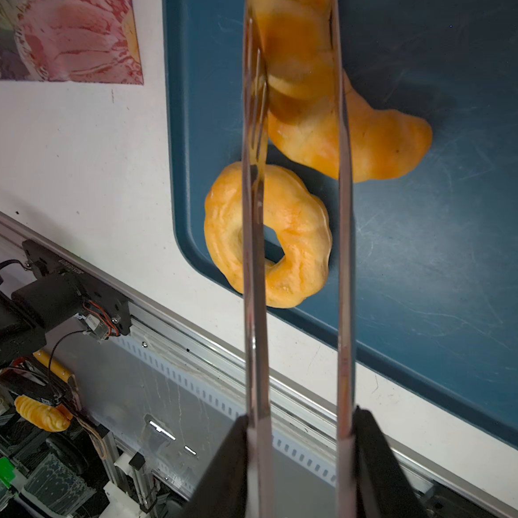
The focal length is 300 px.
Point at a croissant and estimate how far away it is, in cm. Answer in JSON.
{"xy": [46, 417], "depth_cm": 67.1}
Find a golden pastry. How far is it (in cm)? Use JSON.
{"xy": [294, 210], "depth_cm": 18.9}
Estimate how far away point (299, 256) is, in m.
0.20
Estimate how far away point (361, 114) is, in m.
0.14
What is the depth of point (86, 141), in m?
0.29
